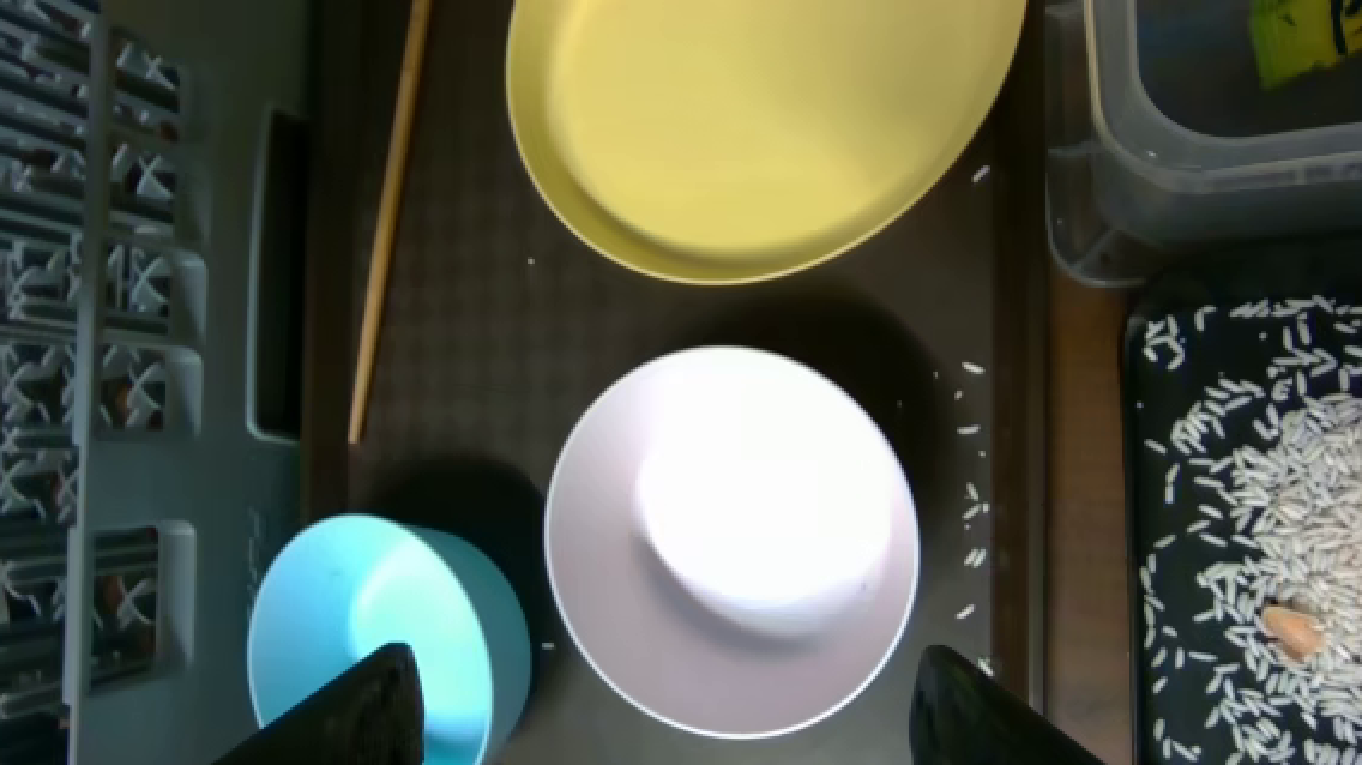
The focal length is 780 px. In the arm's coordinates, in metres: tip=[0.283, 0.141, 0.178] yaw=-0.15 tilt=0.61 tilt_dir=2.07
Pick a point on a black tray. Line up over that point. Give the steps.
Black tray: at (1348, 267)
Going straight down, the gripper lands at: (870, 555)
Offset right in the image ≈ 0.130 m
Offset up in the image ≈ 0.084 m
Image right, in the arm's axes = (cos(yaw), sin(yaw)) = (cos(-0.15), sin(-0.15)) = (0.989, -0.149)
Image up, in the arm's axes = (-sin(yaw), cos(yaw)) = (0.149, 0.989)
Move = offset right × image right + offset up × image up = 0.130 × (0.989, -0.149) + 0.084 × (0.149, 0.989) = (0.141, 0.064) m
Target = tip + move = (0.283, 0.141) + (0.141, 0.064) = (0.424, 0.205) m
Distance to move = √(0.141² + 0.064²) = 0.155 m
Lined up before the move (within 0.02 m)? 0.155 ≥ 0.02, so no
